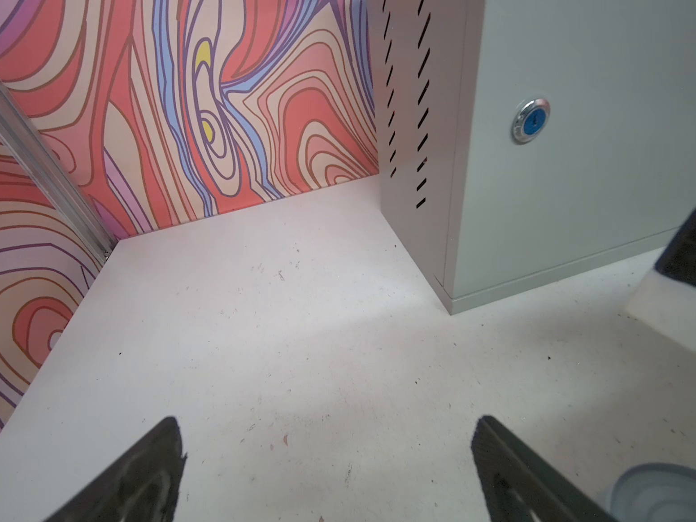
1. How far forward is the round lock, measured from the fingertips along where the gripper points? Reply in plain English.
Still 15.8cm.
2. In the end effector frame, what up/down move lines me up with the round lock? Reply in plain English.
Estimate: 8.0cm up.
3. How far should the hand move laterally to line up with the round lock? Reply in plain English.
For the round lock: 14.0cm right.
